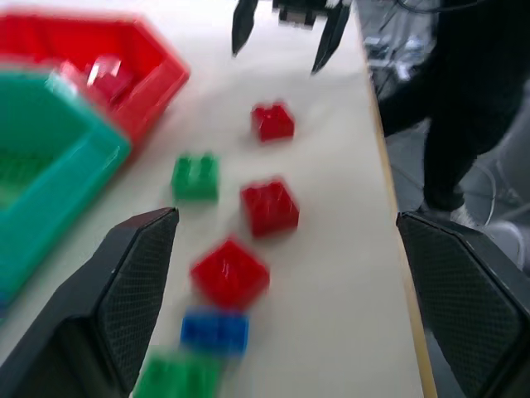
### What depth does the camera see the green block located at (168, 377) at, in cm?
13.9 centimetres

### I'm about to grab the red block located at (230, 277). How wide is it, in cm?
3.4 centimetres

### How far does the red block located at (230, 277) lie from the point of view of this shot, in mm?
173 millimetres

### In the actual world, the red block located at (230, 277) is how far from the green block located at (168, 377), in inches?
2.1 inches

